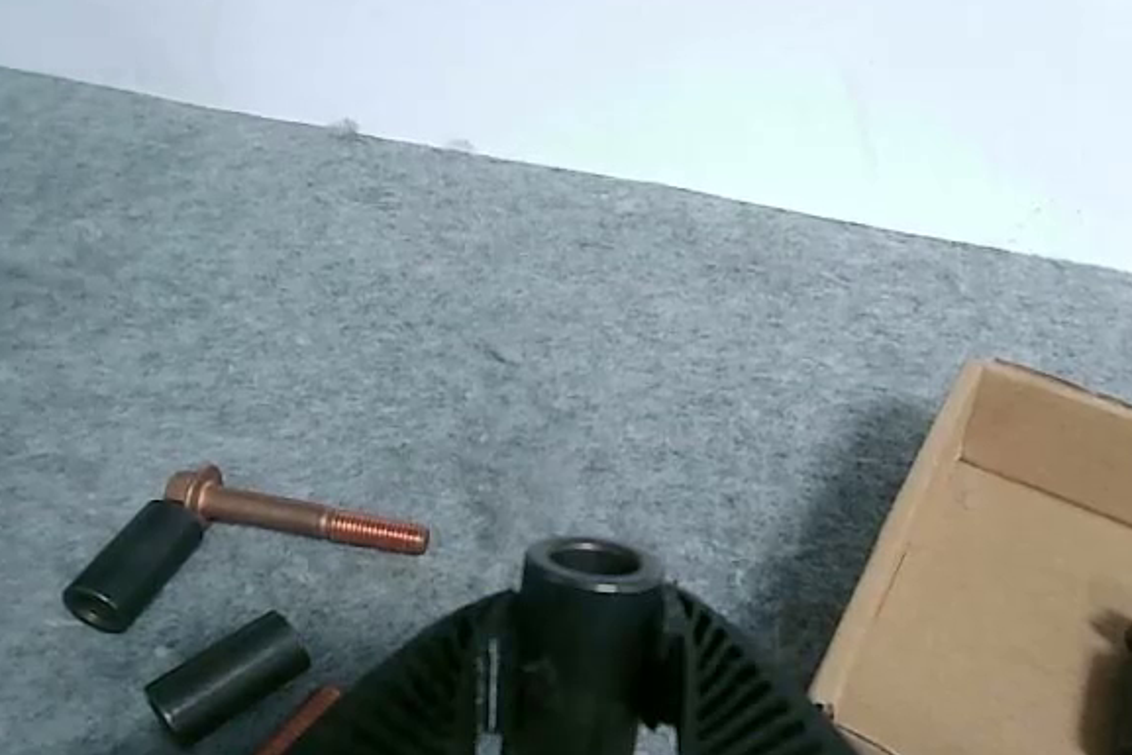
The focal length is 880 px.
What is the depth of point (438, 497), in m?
0.28
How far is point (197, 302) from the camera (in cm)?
34.3
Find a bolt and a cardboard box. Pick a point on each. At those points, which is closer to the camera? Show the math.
Bolt: pixel (199, 489), depth ≈ 25.4 cm
Cardboard box: pixel (1058, 508), depth ≈ 29.9 cm
Compare the depths: 25.4 < 29.9
Closer to the camera: bolt
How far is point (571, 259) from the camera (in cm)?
39.4
